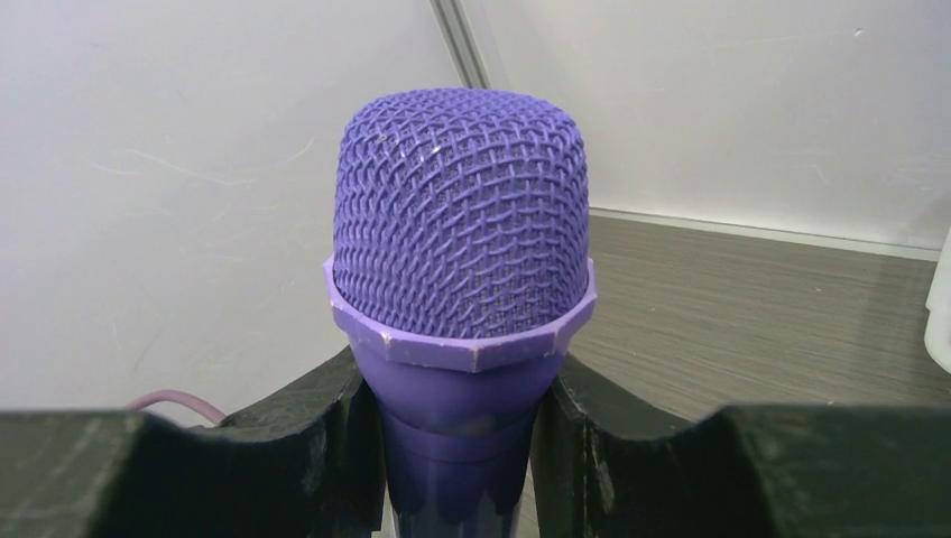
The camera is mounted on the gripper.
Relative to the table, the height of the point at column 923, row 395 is 0.0 centimetres.
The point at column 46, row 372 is 27.6 centimetres above the table.
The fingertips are 36.6 centimetres off the table.
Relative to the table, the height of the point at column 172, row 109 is 41.4 centimetres.
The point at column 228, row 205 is 30.2 centimetres above the table.
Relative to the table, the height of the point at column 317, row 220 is 21.9 centimetres.
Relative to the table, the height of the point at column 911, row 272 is 0.0 centimetres.
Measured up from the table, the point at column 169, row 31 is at 47.4 centimetres.
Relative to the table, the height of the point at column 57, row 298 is 32.6 centimetres.
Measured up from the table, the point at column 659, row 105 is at 17.2 centimetres.
